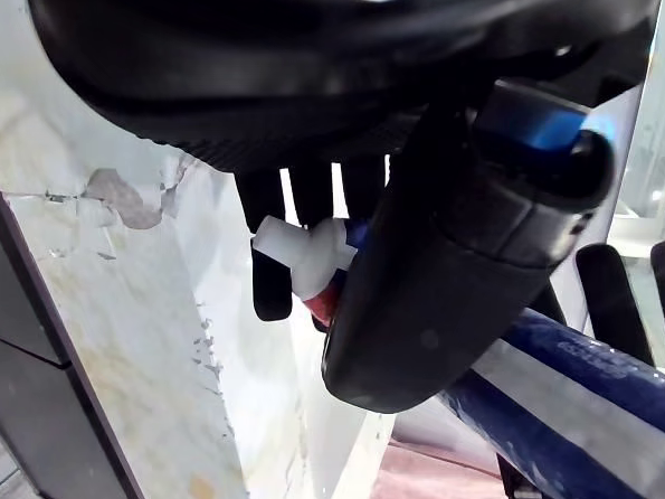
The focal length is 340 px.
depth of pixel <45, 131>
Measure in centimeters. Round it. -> 18 centimeters.
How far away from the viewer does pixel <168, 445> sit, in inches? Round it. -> 11 inches.
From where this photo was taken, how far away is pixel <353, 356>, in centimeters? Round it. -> 7 centimeters.
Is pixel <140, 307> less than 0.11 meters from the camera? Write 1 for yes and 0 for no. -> 0
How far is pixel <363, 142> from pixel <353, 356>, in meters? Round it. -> 0.05 meters.
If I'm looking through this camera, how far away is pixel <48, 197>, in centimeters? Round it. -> 20 centimeters.
